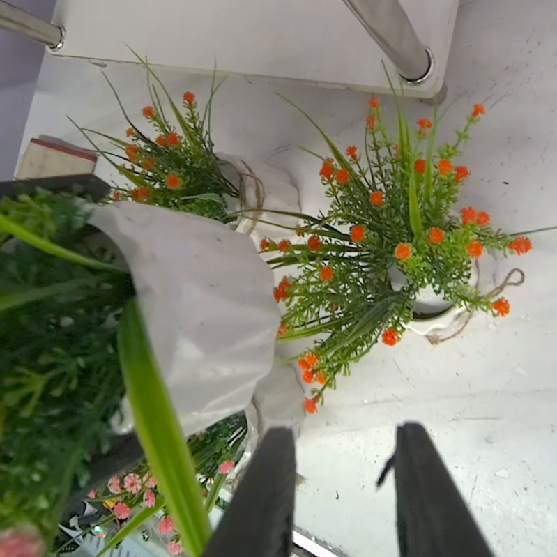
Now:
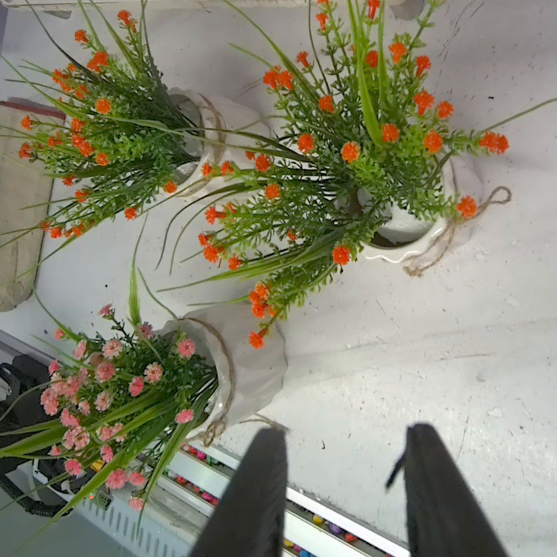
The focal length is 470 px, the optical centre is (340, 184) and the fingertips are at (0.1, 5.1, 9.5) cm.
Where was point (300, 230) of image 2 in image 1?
[342, 304]
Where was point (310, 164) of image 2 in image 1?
[352, 244]
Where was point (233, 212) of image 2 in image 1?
[289, 289]
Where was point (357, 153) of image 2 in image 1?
[409, 253]
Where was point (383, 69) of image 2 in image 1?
[428, 176]
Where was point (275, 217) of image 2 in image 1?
[326, 294]
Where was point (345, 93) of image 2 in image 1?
[387, 186]
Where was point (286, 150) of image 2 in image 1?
[331, 230]
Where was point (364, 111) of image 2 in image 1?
[409, 209]
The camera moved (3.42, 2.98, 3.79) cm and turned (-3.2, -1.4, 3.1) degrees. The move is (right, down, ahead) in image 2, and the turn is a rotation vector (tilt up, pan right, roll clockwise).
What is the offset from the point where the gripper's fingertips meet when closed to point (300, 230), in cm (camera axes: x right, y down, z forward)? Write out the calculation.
Match in image 1: (342, 304)
Lens distortion: small
Without the rotation = (342, 304) rotated by (3.2, 1.4, -3.1) degrees = (359, 276)
Parallax in x = 359 - 300 = 59 px
Pixels from centre = 359 - 340 = 19 px
Depth = (focal length * move right - pixels from centre * move ahead) / parallax = (470 * 3.42 - 19 * 3.79) / 59 = (1607.4 - 72.01) / 59 = 1535.39 / 59 = 26.0 cm
Right of the camera ≈ -2.2 cm
Down from the camera ≈ 2.4 cm
From the fingertips = (right, down, depth) - fingertips = (-2.2, 2.4, 26.0) - (0.1, 5.1, 9.5) = (-2.3, -2.7, 16.5) cm
Would the fingertips close on that exact spot? no
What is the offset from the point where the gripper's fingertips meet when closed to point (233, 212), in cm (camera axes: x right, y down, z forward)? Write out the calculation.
Match in image 1: (289, 289)
Lens distortion: small
Without the rotation = (289, 289) rotated by (3.2, 1.4, -3.1) degrees = (306, 264)
Parallax in x = 306 - 233 = 73 px
Pixels from centre = 306 - 340 = -34 px
Depth = (focal length * move right - pixels from centre * move ahead) / parallax = (470 * 3.42 - (-34) * 3.79) / 73 = (1607.4 - (-128.86)) / 73 = 1736.26 / 73 = 23.8 cm
Right of the camera = (x - centre x) * depth / focal length = (233 - 340) * 23.8 / 470 = -5.4 cm
Down from the camera = (y - centre y) * depth / focal length = (212 - 184) * 23.8 / 470 = 1.4 cm
From the fingertips = (right, down, depth) - fingertips = (-5.4, 1.4, 23.8) - (0.1, 5.1, 9.5) = (-5.5, -3.7, 14.3) cm
Would the fingertips close on that exact spot? no
